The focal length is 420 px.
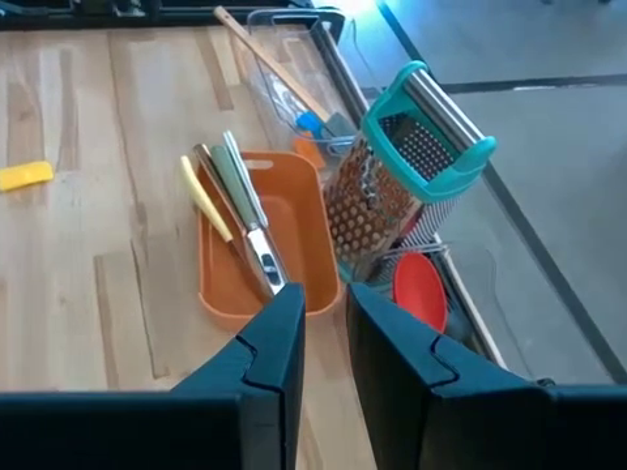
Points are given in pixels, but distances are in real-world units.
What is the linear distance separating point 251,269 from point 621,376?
1668 mm

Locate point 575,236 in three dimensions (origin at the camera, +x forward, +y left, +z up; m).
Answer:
(1.890, -1.133, -0.008)

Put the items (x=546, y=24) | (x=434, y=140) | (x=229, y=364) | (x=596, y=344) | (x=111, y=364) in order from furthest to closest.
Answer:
(x=546, y=24), (x=596, y=344), (x=111, y=364), (x=434, y=140), (x=229, y=364)

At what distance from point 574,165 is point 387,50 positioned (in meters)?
1.100

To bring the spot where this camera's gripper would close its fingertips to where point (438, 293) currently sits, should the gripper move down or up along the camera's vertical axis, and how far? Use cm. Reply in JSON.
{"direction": "down", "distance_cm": 4.4}

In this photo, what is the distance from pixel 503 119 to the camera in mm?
2193

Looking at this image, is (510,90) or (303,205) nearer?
(303,205)

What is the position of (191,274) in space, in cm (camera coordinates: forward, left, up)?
(49.5, 14.4, -4.7)

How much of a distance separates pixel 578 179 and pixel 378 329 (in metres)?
2.381

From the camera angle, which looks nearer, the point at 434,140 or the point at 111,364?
the point at 434,140

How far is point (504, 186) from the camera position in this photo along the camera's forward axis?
76.74 inches

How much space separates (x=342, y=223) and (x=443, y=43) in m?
2.304

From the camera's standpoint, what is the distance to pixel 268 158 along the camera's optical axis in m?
0.518

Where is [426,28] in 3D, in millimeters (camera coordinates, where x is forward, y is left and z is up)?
(2466, -648, 1193)

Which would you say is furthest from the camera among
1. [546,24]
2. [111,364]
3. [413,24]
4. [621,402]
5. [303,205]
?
[546,24]

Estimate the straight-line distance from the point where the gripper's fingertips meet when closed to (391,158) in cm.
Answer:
31.4

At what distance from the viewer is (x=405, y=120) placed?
43.6cm

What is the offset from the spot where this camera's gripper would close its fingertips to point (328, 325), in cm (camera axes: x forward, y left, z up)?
(39.4, -1.2, -8.9)

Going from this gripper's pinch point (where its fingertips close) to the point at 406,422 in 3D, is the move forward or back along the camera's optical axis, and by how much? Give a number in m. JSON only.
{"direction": "back", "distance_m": 0.039}

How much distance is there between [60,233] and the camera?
48.1 centimetres

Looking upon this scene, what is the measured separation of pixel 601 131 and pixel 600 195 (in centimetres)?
48.3

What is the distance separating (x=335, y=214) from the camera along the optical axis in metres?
0.511

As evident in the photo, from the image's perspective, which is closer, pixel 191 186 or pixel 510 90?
pixel 191 186

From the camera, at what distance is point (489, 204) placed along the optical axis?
1862mm

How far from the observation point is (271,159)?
519mm

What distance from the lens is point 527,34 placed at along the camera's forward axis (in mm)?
2686

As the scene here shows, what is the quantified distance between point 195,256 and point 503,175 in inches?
71.08
